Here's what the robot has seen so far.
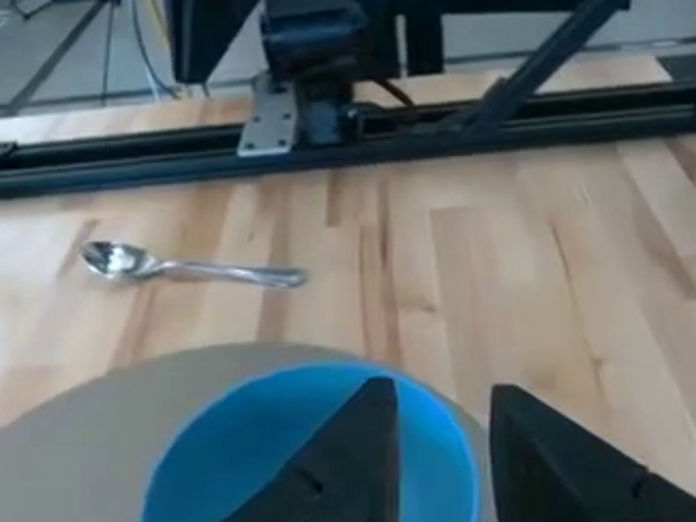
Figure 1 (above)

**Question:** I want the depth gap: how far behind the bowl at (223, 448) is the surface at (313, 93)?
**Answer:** around 276 millimetres

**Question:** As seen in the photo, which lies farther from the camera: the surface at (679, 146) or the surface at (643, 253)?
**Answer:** the surface at (679, 146)

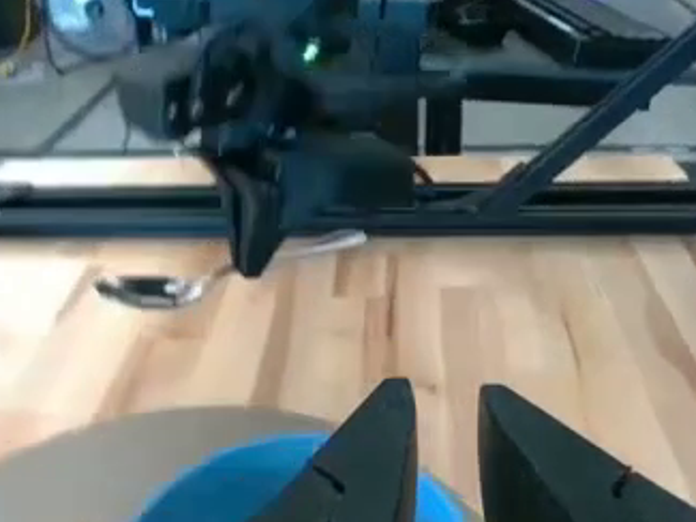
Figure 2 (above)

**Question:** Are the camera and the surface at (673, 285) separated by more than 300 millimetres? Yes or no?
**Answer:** yes

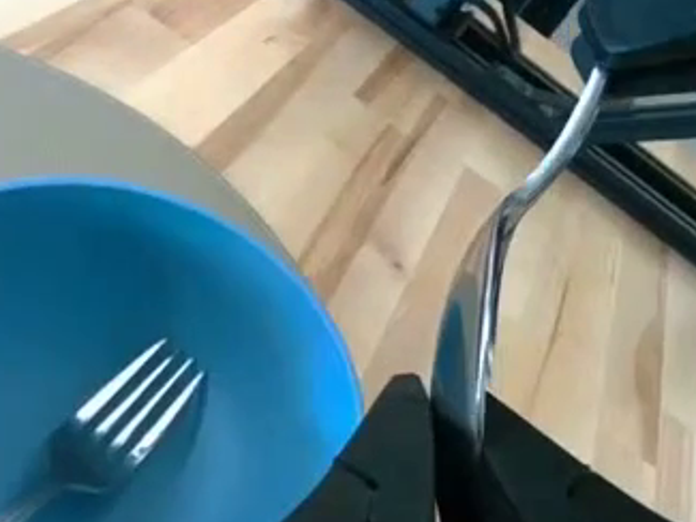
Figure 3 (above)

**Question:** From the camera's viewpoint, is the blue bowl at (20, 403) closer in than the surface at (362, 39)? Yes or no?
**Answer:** yes

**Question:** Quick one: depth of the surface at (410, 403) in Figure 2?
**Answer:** around 97 millimetres

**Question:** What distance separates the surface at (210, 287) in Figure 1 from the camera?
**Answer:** around 539 millimetres

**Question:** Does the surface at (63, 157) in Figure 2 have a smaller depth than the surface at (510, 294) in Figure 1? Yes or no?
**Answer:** no

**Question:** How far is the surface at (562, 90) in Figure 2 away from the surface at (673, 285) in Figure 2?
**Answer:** around 377 millimetres

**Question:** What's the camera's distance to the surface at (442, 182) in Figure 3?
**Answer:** around 445 millimetres

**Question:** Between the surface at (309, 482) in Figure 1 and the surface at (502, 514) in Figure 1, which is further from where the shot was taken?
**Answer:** the surface at (502, 514) in Figure 1

